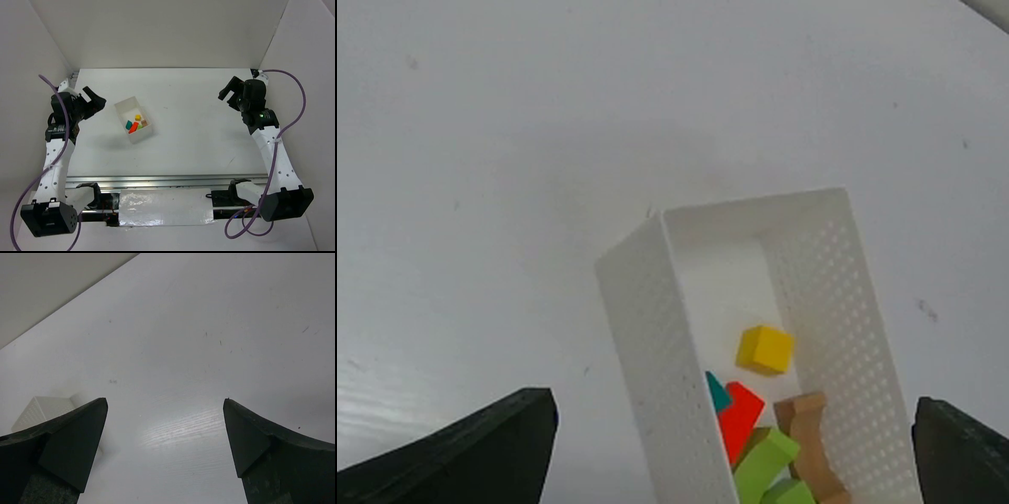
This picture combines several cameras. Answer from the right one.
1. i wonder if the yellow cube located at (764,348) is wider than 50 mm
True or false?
false
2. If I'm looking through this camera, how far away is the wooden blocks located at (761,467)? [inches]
It's about 16.2 in away.
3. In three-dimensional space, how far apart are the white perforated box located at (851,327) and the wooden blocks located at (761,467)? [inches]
Somewhere around 4.0 in.
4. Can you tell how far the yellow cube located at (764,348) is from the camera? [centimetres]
Depth: 42.1 cm.
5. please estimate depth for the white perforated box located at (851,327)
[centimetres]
Somewhere near 40.1 cm.
